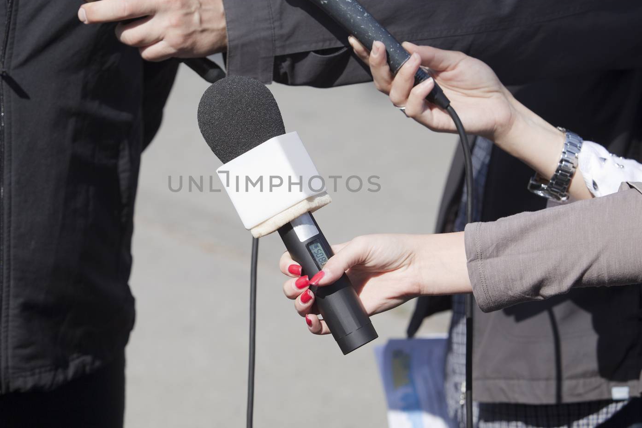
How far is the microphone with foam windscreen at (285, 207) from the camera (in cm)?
275.8
